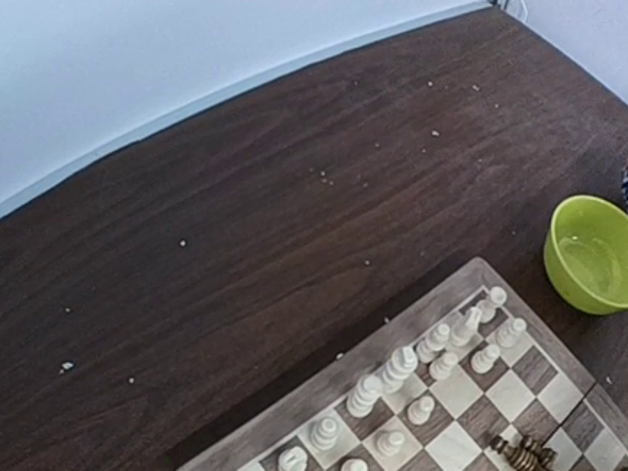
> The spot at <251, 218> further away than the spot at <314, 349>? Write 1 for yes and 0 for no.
1
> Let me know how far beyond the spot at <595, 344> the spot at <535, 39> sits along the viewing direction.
27.2 cm
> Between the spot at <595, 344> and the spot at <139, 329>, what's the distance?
38.5 cm
